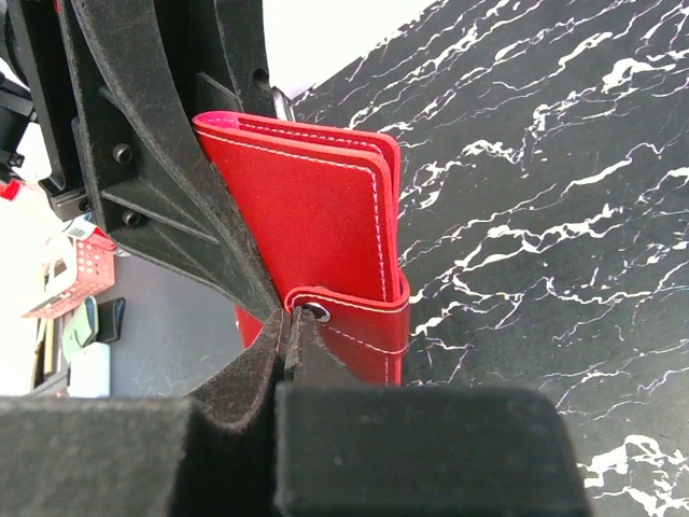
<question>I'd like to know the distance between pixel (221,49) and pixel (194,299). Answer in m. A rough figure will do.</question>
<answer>approx 0.58 m</answer>
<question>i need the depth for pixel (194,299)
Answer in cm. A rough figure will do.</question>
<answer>I'd estimate 69 cm.</answer>
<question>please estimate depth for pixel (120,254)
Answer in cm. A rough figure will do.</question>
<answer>82 cm, roughly.</answer>
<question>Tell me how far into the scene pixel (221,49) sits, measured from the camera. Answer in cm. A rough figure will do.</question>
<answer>It's 15 cm away.</answer>
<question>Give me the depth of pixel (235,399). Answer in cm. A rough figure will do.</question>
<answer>Roughly 8 cm.</answer>
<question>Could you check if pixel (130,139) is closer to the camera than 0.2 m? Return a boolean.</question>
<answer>true</answer>
